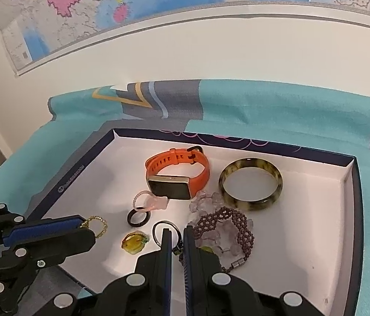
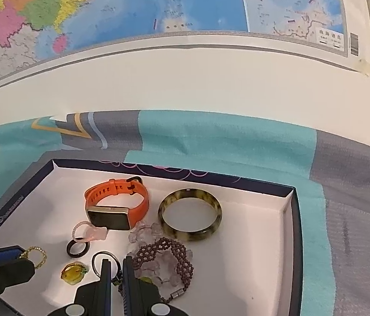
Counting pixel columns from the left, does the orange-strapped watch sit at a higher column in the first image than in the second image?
yes
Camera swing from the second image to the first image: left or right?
left
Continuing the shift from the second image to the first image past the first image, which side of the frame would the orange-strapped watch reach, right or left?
right
